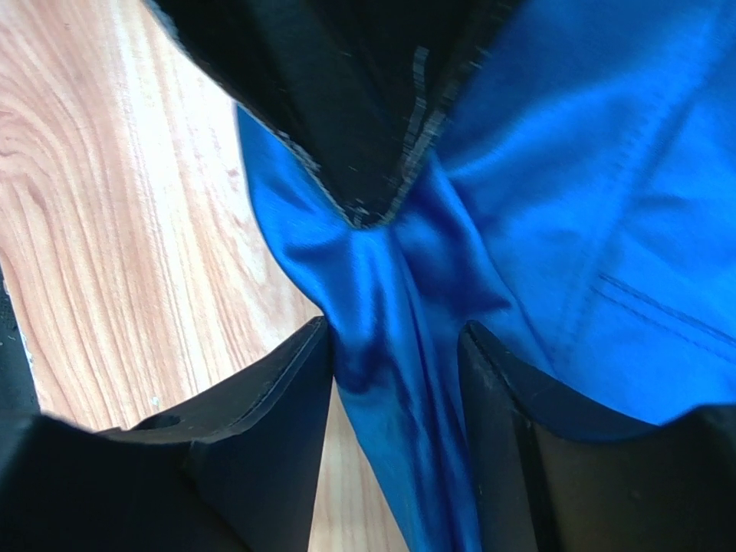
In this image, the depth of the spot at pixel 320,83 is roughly 99 millimeters.
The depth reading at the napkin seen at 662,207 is 145 millimeters.
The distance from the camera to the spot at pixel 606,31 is 140 millimeters.
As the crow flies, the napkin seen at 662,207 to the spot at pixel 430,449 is 104 millimeters.
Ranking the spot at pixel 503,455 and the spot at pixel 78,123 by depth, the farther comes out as the spot at pixel 78,123.
